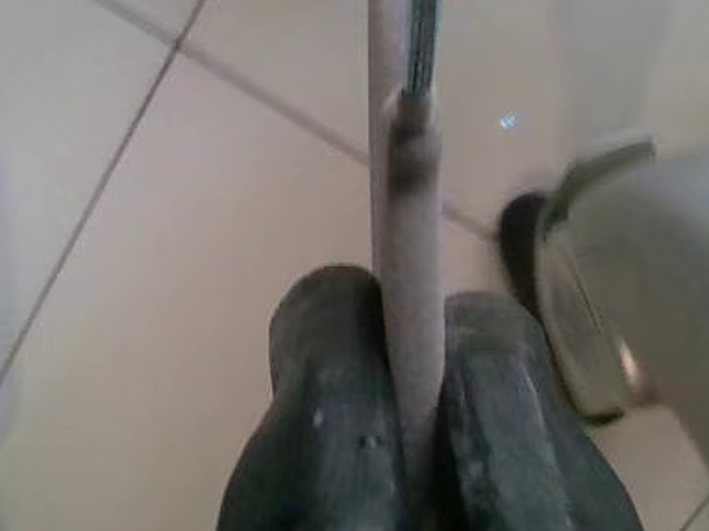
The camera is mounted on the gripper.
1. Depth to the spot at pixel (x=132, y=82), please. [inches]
24.0 in
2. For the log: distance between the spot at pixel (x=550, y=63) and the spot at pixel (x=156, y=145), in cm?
32.1 cm
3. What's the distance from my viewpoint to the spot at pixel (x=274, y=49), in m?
0.590 m
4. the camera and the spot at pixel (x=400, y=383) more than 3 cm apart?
yep
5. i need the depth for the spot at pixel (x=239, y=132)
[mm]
607 mm
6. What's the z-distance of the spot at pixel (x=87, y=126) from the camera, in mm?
621 mm
